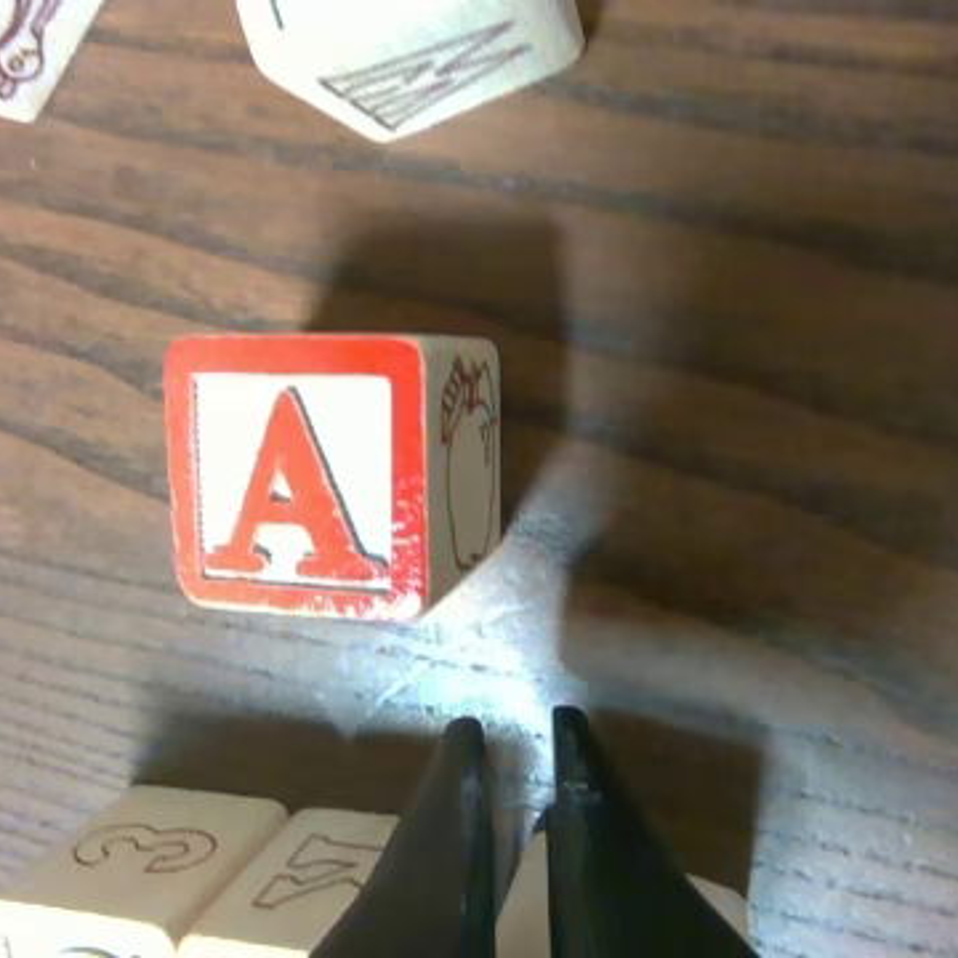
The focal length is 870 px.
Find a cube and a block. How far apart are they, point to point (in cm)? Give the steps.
Cube: pixel (400, 62), depth ~ 8.9 cm
Block: pixel (333, 429), depth ~ 8.8 cm
Difference in the image plane ~ 3.9 cm
Depth difference = 8.9 - 8.8 = 0.1 cm
Total distance = sqrt(difference in the image plane**2 + depth difference**2) = sqrt(3.9**2 + 0.1**2) = 3.9 cm
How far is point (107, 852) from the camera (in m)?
0.119
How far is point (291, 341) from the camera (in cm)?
8.8
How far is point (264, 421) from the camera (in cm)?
9.0
